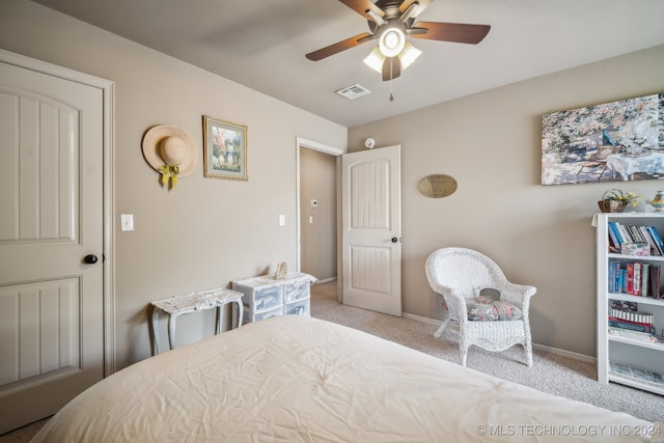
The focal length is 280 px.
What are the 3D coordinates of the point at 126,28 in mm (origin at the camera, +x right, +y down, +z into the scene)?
(-1371, -1285, 1866)

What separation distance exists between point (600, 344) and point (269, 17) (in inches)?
127

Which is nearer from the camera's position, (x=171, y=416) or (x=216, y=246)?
(x=171, y=416)

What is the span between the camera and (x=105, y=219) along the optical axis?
1869 mm

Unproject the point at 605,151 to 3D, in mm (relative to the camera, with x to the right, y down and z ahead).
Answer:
(2174, -553, 2229)

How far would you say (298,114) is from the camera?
3.22 m

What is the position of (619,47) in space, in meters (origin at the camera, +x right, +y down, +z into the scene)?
(2.15, -1.30, 2.09)

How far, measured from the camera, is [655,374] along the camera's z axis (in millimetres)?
2047

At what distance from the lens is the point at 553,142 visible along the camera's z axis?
8.01ft

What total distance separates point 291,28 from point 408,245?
2.48 meters

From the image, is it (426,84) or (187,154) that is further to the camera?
(426,84)

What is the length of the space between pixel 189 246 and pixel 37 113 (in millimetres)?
1198

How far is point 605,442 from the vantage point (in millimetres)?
702

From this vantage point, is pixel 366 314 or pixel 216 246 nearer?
pixel 216 246

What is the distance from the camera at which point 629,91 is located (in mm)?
2180

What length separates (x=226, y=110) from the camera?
255 centimetres

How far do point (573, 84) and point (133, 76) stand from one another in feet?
11.5

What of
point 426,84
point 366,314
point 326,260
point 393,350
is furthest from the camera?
point 326,260

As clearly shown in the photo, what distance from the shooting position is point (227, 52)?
7.04ft

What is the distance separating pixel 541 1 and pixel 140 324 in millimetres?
3338

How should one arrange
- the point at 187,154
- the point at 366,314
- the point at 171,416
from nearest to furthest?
the point at 171,416
the point at 187,154
the point at 366,314

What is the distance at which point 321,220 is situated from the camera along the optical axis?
16.9 feet

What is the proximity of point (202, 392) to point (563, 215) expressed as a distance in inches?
115
